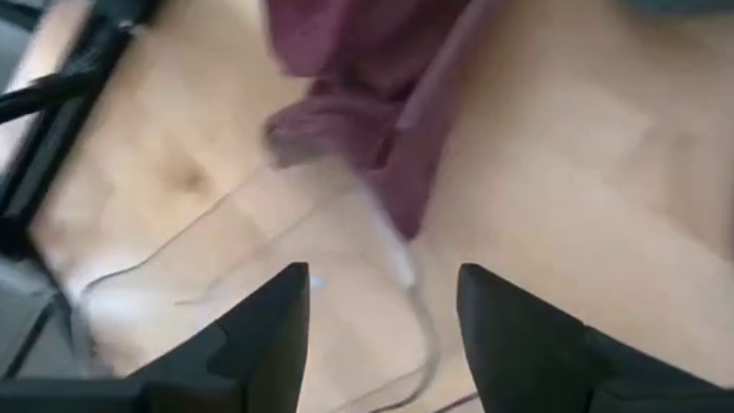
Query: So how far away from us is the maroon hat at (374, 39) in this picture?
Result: 27.1 cm.
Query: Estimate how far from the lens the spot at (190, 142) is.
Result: 48.6 cm.
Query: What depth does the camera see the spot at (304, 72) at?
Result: 29.1 cm.
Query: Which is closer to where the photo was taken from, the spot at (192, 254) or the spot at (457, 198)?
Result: The spot at (457, 198).
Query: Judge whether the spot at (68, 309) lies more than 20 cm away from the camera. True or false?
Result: True.
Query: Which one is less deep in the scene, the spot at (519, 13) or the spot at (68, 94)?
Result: The spot at (519, 13).
